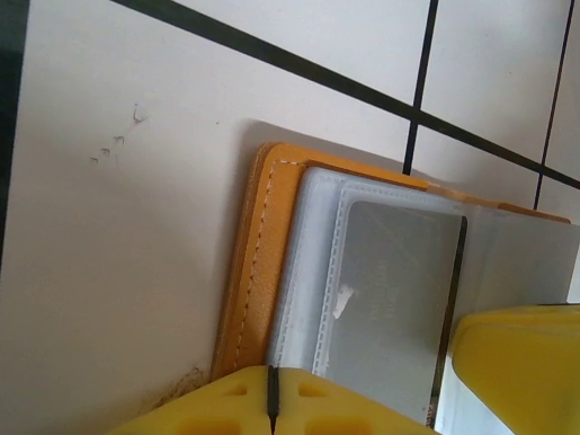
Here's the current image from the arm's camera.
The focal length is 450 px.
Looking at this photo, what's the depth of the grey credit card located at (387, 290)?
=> Maybe 0.110 meters.
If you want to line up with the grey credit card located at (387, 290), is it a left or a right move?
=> The answer is right.
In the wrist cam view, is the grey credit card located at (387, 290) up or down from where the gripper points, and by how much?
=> The grey credit card located at (387, 290) is 0.010 meters up.
